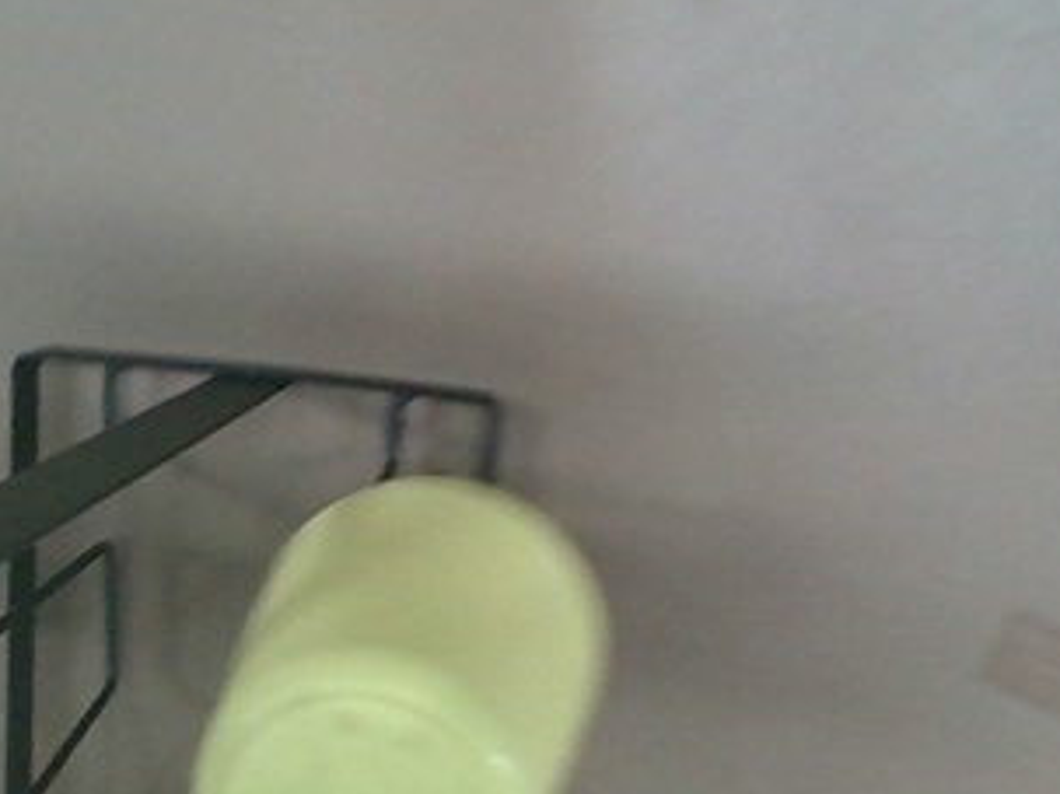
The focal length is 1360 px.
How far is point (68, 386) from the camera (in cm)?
37.1
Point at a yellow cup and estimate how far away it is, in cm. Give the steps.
Position in the image: (386, 753)
Edge pixels: (236, 659), (564, 781)
Apparent span = sqrt((564 - 236)^2 + (781 - 659)^2) = 350 px
True span: about 5.8 cm
Distance from the camera = focal length * true span / apparent span = 1360 * 5.8 / 350 = 22.5 cm
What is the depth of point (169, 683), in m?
0.385
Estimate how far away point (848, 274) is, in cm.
35.6
